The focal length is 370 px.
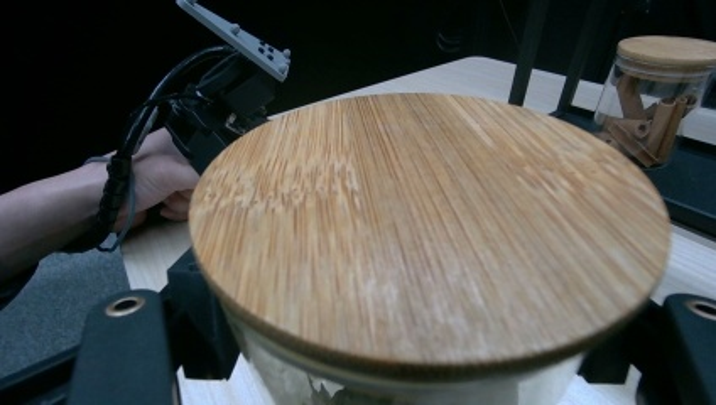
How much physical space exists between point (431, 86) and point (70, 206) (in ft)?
1.457

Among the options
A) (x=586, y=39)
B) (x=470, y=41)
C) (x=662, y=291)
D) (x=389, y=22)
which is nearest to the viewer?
(x=662, y=291)

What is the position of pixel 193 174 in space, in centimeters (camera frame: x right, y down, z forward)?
(-11.3, -1.9, 25.3)

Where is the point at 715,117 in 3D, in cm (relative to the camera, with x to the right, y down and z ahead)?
(39.7, -9.4, 40.6)

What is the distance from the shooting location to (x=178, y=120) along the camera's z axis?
9.24 inches

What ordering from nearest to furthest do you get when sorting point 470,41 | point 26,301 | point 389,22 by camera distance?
1. point 26,301
2. point 389,22
3. point 470,41

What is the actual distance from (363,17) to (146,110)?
127.1 cm

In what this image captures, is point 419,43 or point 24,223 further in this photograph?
point 419,43

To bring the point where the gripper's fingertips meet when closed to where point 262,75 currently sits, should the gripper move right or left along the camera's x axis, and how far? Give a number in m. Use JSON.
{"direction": "left", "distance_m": 0.071}

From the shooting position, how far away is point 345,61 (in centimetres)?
135.4

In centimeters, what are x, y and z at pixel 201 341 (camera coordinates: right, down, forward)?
(-3.4, 3.1, 8.0)

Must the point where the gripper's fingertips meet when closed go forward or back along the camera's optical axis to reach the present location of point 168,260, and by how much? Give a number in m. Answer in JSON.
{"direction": "forward", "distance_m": 0.152}

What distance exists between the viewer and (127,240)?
0.283 m

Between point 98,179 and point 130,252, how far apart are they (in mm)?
61

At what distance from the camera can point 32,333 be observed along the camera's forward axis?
98.4 centimetres

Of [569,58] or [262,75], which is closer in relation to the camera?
[262,75]

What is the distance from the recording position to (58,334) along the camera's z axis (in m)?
0.975

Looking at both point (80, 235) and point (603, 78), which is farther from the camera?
point (603, 78)

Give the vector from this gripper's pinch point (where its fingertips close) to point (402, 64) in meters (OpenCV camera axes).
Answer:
(0.185, -0.594, 1.456)

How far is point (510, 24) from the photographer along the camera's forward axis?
1.498m

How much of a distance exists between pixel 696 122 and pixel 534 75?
0.695ft

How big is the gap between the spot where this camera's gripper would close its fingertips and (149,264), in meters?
0.221

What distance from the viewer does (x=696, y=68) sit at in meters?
0.248

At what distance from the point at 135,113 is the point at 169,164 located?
0.037 meters

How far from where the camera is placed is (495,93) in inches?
19.50

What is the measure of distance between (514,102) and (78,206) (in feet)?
1.142

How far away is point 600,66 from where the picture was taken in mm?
1446
